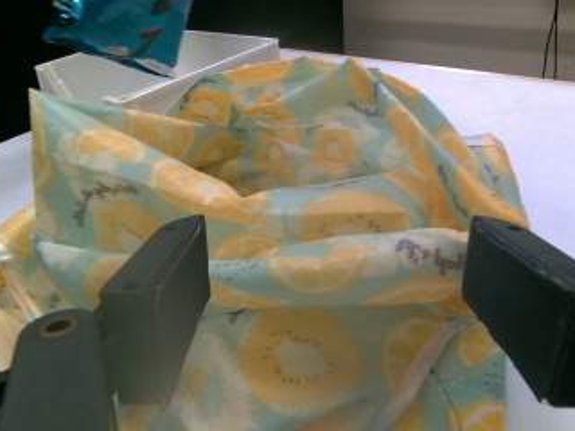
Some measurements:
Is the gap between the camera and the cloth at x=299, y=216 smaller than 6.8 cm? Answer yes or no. No
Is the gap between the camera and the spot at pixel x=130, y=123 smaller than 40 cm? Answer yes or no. Yes
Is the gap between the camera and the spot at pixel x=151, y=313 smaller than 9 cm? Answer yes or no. Yes
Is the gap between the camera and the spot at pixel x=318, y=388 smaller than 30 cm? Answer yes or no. Yes
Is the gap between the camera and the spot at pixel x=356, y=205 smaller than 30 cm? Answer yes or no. Yes
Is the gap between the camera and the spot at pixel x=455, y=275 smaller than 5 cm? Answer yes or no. No
